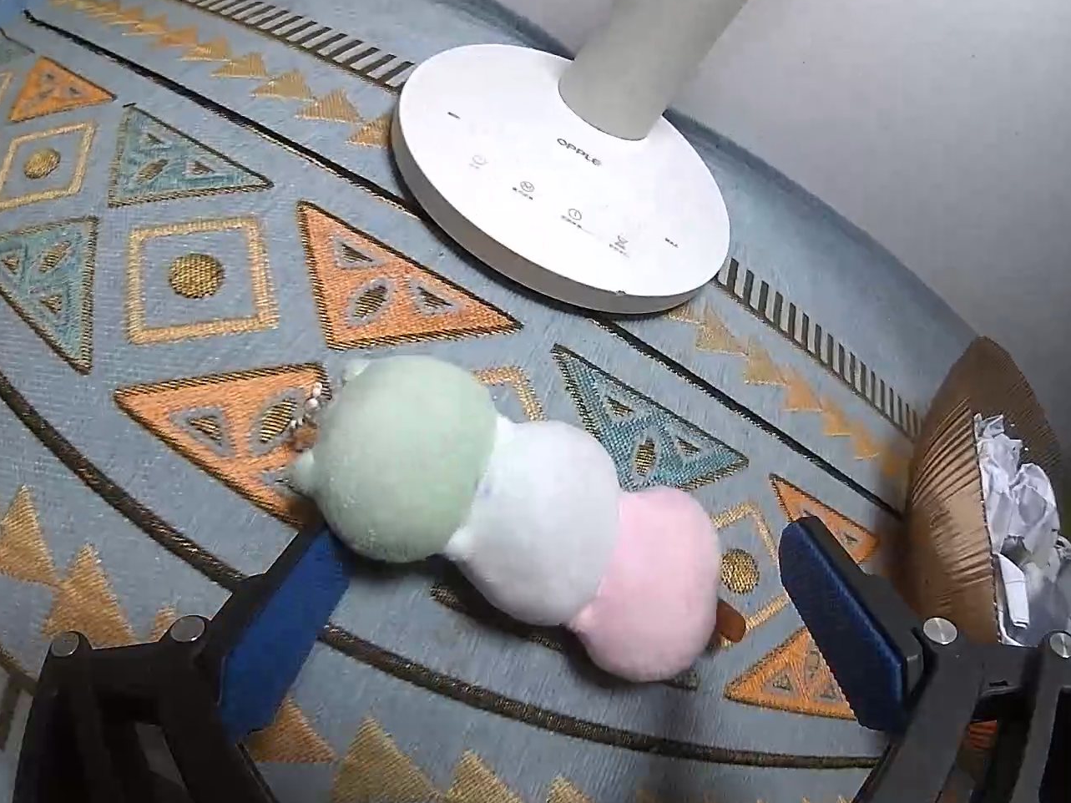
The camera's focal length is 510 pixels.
- width check, the three-ball plush toy at [413, 468] vs 1.9 cm: is it wider
- yep
- Not the pixel distance, the real one: how far is the white desk lamp at [553, 167] from the three-ball plush toy at [413, 468] in centimeters? Round it.
- approx. 14 cm
- Estimate the camera's range to the white desk lamp at [553, 167]. I need it in centimeters. Round it.
- approx. 19 cm
